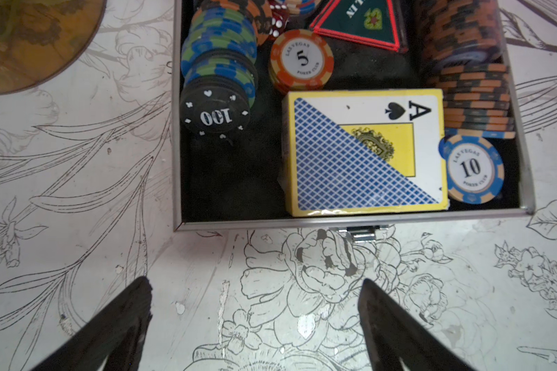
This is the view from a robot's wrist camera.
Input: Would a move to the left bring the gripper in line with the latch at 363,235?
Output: No.
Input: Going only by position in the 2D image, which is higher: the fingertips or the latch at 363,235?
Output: The latch at 363,235.
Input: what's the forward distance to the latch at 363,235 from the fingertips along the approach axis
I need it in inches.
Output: ~1.3 in.
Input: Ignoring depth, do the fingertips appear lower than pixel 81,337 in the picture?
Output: No.
